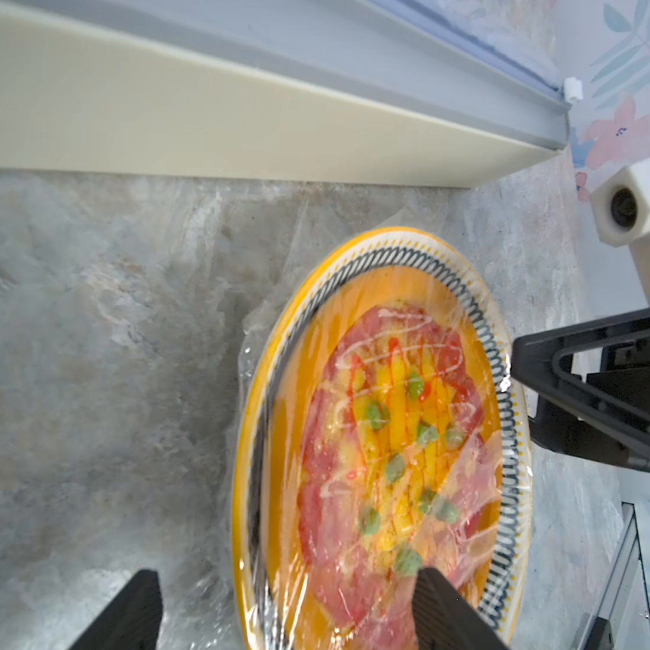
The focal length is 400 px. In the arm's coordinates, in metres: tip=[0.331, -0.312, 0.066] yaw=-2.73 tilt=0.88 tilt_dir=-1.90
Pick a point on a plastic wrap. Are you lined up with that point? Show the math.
Plastic wrap: at (382, 481)
Where the gripper would land, going straight down: (237, 555)
Error right in the image ≈ 0.073 m
Error up in the image ≈ 0.013 m
Image right, in the arm's axes = (cos(yaw), sin(yaw)) = (cos(-2.73), sin(-2.73)) = (-0.916, -0.400)
Image up, in the arm's axes = (-sin(yaw), cos(yaw)) = (0.400, -0.916)
Move = error right × image right + error up × image up = 0.073 × (-0.916, -0.400) + 0.013 × (0.400, -0.916) = (-0.062, -0.041) m
New position = tip + move = (0.331, -0.312) + (-0.062, -0.041) = (0.269, -0.353) m
Length of the move = √((-0.062)² + (-0.041)²) = 0.074 m
Lined up (within 0.02 m)? 0.074 ≥ 0.02, so no
